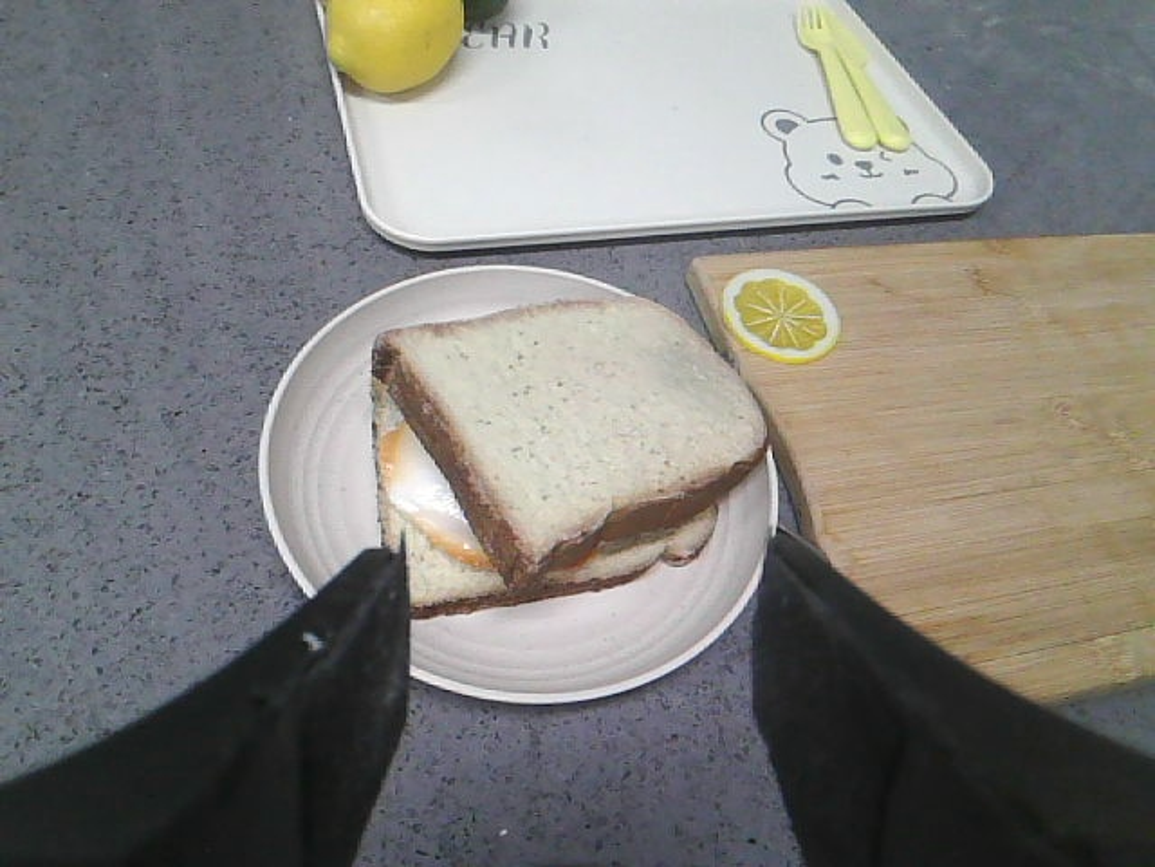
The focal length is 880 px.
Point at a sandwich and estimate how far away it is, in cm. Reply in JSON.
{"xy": [563, 443], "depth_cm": 31.1}
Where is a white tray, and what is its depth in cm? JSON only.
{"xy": [591, 118], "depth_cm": 52.4}
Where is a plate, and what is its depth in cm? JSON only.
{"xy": [587, 645], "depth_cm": 32.1}
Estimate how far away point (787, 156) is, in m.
0.53
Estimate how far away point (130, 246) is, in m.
0.41
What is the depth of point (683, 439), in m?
0.33
